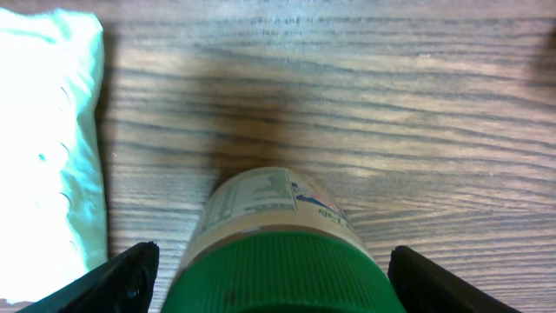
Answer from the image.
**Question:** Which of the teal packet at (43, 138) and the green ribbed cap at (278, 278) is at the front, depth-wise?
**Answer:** The green ribbed cap

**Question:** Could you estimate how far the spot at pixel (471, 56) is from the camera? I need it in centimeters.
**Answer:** About 12.3 cm

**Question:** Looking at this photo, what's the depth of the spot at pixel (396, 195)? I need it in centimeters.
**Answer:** About 13.7 cm

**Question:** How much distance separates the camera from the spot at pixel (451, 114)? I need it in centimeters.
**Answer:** About 12.9 cm

